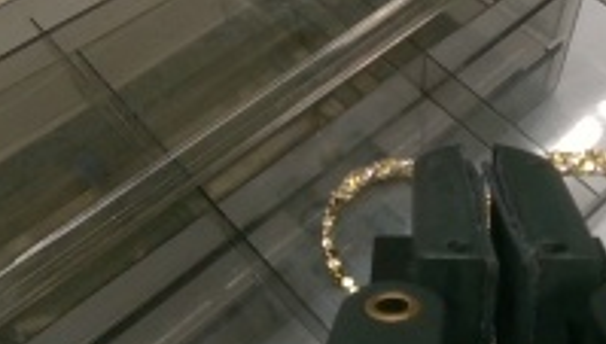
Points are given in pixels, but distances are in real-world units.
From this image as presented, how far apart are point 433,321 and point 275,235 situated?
0.128m

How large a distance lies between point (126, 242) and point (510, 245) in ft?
0.324

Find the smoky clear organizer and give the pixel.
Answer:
(162, 89)

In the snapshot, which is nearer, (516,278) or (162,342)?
(516,278)

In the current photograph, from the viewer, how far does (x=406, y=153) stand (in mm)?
217

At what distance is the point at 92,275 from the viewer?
15.5 cm

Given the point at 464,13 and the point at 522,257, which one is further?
the point at 464,13

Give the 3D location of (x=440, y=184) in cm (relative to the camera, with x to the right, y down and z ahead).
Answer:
(2.0, 0.2, 9.5)

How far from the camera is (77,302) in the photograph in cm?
15.7

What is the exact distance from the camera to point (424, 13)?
6.75 inches

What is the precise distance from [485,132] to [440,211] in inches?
6.84

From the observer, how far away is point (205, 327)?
203 mm

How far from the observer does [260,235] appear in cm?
19.0

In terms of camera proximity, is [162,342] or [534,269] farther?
[162,342]

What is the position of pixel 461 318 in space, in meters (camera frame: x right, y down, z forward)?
(0.019, 0.018, 0.078)

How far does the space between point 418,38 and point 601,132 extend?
132 mm

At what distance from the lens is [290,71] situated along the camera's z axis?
0.167 meters

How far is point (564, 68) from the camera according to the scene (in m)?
0.285
